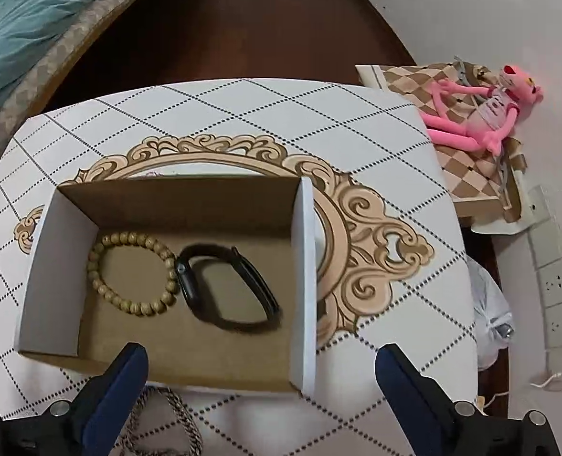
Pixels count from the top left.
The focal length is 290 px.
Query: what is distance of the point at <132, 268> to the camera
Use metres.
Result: 0.209 metres.
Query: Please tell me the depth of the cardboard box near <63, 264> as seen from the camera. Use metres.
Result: 0.172 metres.
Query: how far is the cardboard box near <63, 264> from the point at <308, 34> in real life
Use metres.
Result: 1.433 metres.
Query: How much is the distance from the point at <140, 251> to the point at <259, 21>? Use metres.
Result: 1.509 metres.
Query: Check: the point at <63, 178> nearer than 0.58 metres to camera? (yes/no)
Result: Yes.
